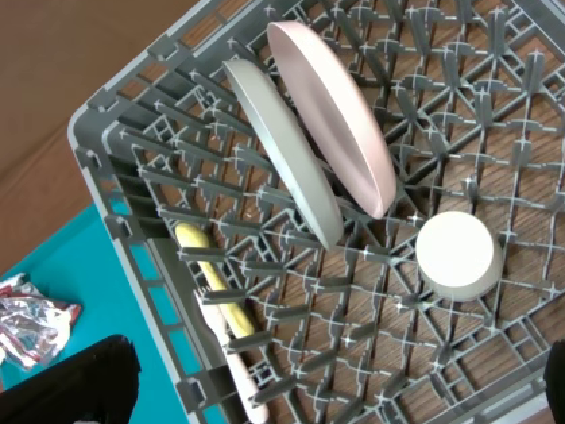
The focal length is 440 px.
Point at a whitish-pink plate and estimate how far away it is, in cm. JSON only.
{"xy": [332, 106], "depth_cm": 29.2}
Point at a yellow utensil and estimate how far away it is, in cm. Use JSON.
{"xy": [190, 235], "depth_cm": 49.6}
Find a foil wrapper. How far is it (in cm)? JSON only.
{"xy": [28, 320], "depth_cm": 55.0}
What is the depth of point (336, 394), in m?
0.437
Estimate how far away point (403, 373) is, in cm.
42.5
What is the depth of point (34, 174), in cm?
64.9
